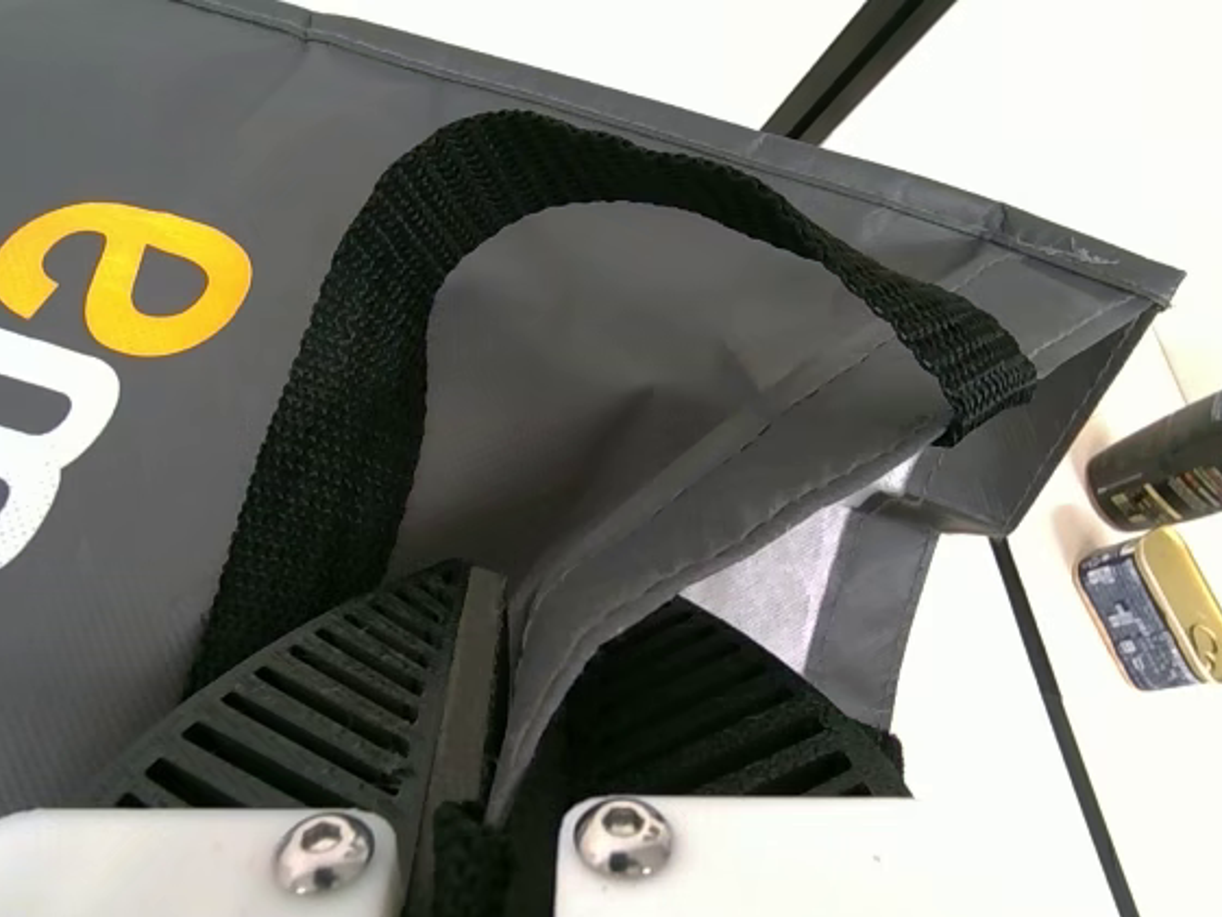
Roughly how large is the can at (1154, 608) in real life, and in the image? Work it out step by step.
Actual size ≈ 9.3 cm
Endpoints: (1119, 545), (1195, 682)
Size in the image = √((1195 - 1119)² + (682 - 545)²) = 157 px
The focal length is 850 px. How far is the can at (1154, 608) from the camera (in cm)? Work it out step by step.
Distance from the camera = focal length · actual size / size in the image = 850 · 9.3 / 157 = 50.4 cm
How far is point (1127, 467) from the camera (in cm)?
56.4
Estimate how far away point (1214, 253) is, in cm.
64.7
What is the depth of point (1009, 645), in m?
0.503
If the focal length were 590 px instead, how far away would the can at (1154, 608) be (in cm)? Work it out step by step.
Distance from the camera = focal length · actual size / size in the image = 590 · 9.3 / 157 = 34.9 cm
